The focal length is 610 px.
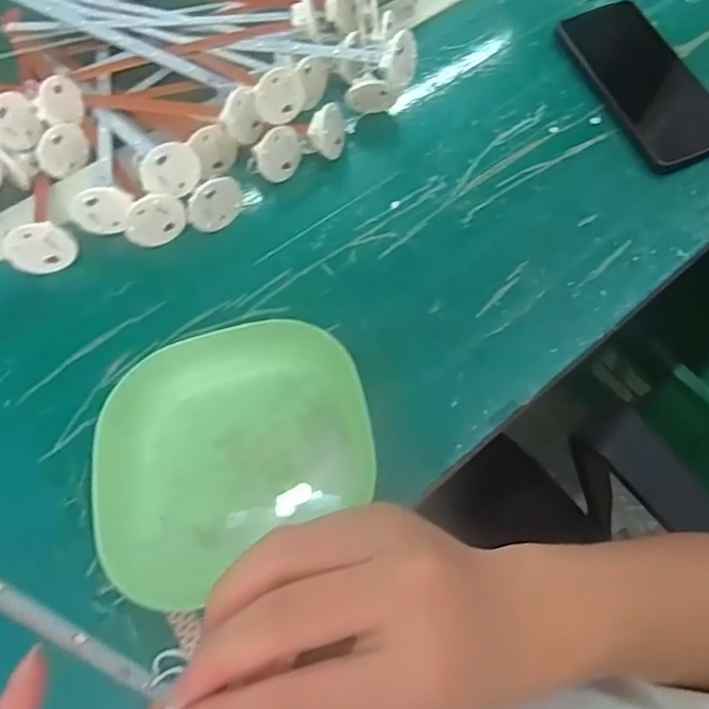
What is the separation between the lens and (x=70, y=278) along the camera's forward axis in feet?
1.46

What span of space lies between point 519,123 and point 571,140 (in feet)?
0.14

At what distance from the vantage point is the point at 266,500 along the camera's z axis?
0.37 metres

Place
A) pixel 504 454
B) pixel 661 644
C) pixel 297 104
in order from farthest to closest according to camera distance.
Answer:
pixel 504 454
pixel 297 104
pixel 661 644

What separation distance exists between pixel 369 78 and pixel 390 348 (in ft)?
0.67

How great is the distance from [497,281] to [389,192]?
10.7 centimetres

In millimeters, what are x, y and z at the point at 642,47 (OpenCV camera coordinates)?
(238, -255, 445)

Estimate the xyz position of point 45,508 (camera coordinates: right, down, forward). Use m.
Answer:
(-0.161, 0.079, 0.384)

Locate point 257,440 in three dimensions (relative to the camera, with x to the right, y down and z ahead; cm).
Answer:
(-5.1, 4.6, 38.1)

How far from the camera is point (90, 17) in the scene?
50.6cm

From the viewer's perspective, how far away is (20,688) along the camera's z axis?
0.24 metres

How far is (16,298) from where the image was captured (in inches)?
17.59

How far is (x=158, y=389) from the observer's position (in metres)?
0.39

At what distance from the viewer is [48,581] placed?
0.37m

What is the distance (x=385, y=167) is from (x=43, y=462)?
28.4cm

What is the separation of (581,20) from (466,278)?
0.26m

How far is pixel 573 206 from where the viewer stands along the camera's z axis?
0.41 meters

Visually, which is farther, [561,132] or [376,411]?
[561,132]

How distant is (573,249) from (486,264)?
0.202 ft

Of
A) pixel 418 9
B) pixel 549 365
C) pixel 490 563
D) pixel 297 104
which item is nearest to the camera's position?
pixel 490 563

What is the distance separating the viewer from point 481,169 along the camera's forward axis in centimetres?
43.1

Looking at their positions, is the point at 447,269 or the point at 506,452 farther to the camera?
the point at 506,452

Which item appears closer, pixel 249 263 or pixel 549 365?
pixel 549 365
